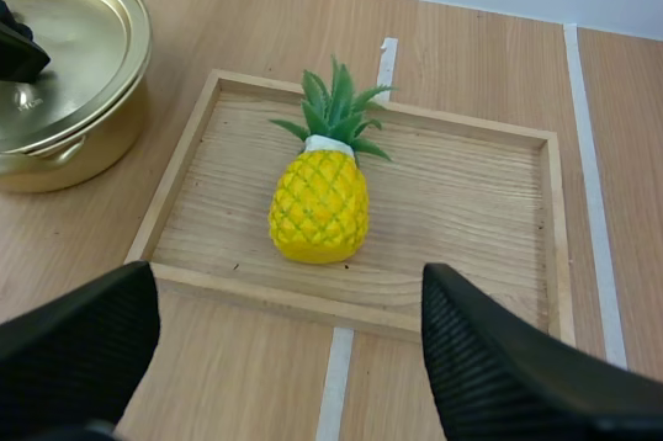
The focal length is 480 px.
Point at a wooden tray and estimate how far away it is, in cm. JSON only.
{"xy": [467, 198], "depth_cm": 32.9}
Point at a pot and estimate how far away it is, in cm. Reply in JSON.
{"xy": [48, 134], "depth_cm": 26.1}
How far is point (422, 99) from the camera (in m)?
0.386
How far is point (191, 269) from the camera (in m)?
0.290
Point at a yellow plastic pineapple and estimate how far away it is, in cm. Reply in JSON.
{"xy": [319, 205], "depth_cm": 25.6}
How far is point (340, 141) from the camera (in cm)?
29.6
